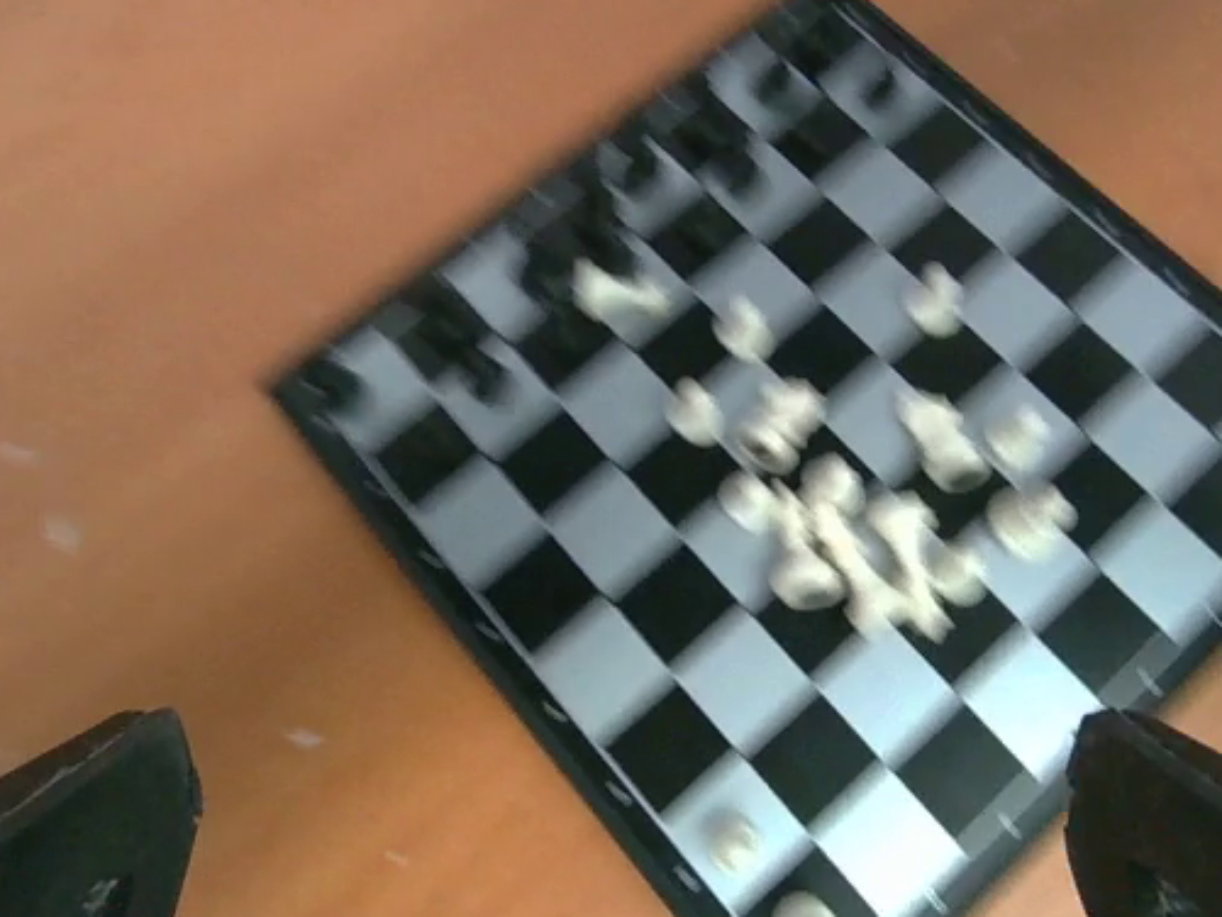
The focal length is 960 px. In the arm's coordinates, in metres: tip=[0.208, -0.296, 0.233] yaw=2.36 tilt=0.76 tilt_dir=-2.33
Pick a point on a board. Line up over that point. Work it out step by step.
Board: at (489, 420)
Where the gripper would land: (646, 755)
Error right in the image: about -0.053 m
Error up in the image: about 0.109 m
Image right, in the arm's axes = (cos(yaw), sin(yaw)) = (cos(2.36), sin(2.36)) = (-0.710, 0.704)
Image up, in the arm's axes = (-sin(yaw), cos(yaw)) = (-0.704, -0.710)
Move = error right * image right + error up * image up = -0.053 * (-0.710, 0.704) + 0.109 * (-0.704, -0.710) = (-0.039, -0.115) m
Target = tip + move = (0.208, -0.296) + (-0.039, -0.115) = (0.169, -0.411) m
Distance to move = sqrt((-0.039)^2 + (-0.115)^2) = 0.121 m
Lined up to begin with (within 0.02 m)? 0.121 >= 0.02, so no
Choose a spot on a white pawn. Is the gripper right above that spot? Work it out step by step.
White pawn: at (932, 301)
Where the gripper would land: (646, 755)
Error right in the image: about 0.102 m
Error up in the image: about 0.151 m
Image right, in the arm's axes = (cos(yaw), sin(yaw)) = (cos(2.36), sin(2.36)) = (-0.710, 0.704)
Image up, in the arm's axes = (-sin(yaw), cos(yaw)) = (-0.704, -0.710)
Move = error right * image right + error up * image up = 0.102 * (-0.710, 0.704) + 0.151 * (-0.704, -0.710) = (-0.179, -0.035) m
Target = tip + move = (0.208, -0.296) + (-0.179, -0.035) = (0.029, -0.331) m
Distance to move = sqrt((-0.179)^2 + (-0.035)^2) = 0.182 m
Lined up (within 0.02 m)? 0.182 >= 0.02, so no
